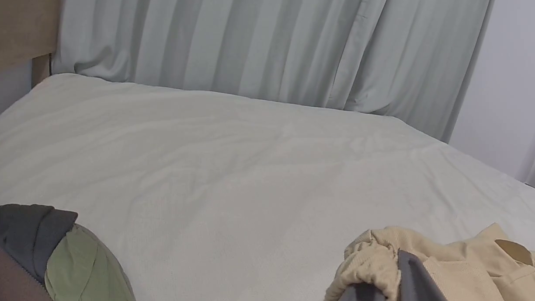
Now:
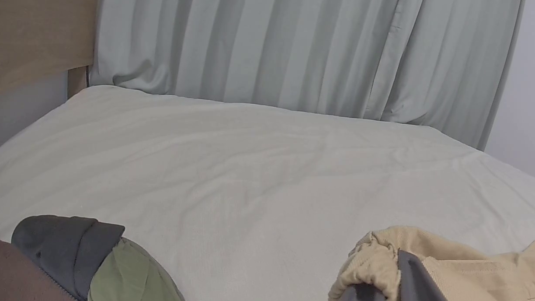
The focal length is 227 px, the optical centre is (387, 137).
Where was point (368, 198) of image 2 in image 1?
[316, 186]
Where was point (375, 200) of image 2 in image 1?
[323, 189]
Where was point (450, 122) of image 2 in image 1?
[414, 113]
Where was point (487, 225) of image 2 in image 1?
[436, 214]
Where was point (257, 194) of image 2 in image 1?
[204, 182]
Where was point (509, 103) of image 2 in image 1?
[474, 97]
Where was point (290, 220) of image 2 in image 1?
[234, 207]
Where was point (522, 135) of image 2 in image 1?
[485, 128]
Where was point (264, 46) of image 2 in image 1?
[225, 32]
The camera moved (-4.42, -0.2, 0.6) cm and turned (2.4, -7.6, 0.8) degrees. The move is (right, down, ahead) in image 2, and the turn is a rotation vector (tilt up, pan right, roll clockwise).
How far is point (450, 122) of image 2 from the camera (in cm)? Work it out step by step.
Same point in image 1: (414, 113)
Lens distortion: small
Corrected for the turn = (414, 113) rotated by (-2.4, 7.6, -0.8) degrees = (445, 122)
Parallax in x = 445 − 450 = -5 px, too small to triangulate
Depth by eye ≈ 183.7 cm
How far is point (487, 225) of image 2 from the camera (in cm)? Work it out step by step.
Same point in image 1: (436, 214)
Lens distortion: too large to triangulate
Depth by eye ≈ 44.8 cm
